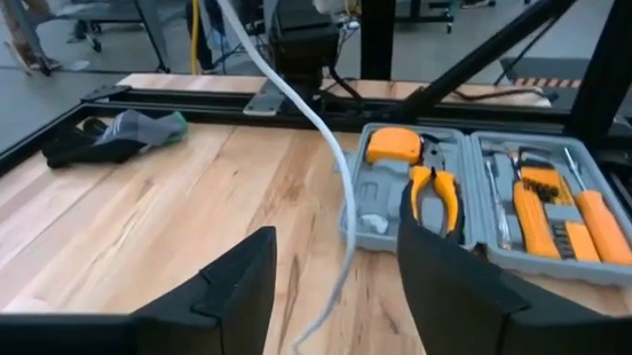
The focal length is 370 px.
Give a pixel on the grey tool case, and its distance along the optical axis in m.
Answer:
(378,233), 0.345 m

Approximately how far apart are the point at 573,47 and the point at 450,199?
2.982m

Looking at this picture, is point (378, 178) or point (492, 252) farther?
point (378, 178)

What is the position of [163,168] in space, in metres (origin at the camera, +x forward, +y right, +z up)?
(0.469, -0.196, 0.011)

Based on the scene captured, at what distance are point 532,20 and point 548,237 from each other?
0.767 feet

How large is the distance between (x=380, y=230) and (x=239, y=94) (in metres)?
0.360

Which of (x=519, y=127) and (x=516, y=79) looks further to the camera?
(x=516, y=79)

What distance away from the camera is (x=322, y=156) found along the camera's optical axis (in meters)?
0.475

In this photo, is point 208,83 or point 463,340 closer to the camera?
point 463,340

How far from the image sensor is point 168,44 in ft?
9.550

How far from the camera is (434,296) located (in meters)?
0.082

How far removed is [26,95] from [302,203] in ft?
9.349

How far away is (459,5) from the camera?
3464mm

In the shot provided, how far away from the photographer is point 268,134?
0.527 metres

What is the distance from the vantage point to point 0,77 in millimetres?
2693

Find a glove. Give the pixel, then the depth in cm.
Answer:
(115, 135), 47.2 cm

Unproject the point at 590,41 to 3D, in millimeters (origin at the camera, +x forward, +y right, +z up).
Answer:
(2709, 1979, 980)

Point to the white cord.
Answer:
(342, 166)

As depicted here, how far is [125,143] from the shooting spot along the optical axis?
474 mm

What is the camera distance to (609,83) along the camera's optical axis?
1.350ft
